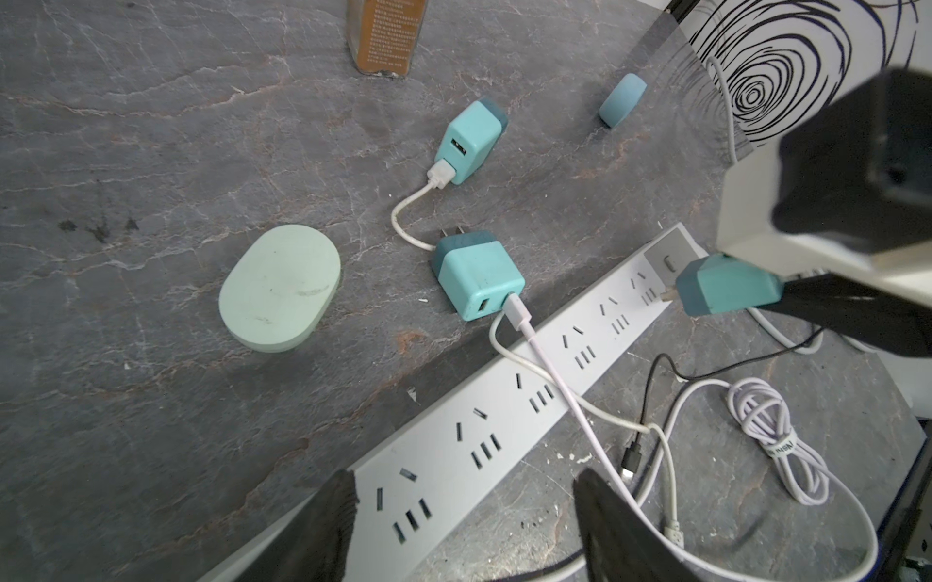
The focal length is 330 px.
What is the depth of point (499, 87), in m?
0.308
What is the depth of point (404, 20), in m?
0.218
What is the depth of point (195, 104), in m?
0.187
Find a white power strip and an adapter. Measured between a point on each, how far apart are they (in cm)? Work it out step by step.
White power strip: pixel (438, 465), depth ≈ 14.3 cm
Adapter: pixel (477, 273), depth ≈ 18.6 cm
Gap in the image plane ≈ 8.4 cm
Depth gap = 18.6 - 14.3 = 4.3 cm
Total distance = sqrt(gap in the image plane^2 + depth gap^2) = sqrt(8.4^2 + 4.3^2) = 9.4 cm
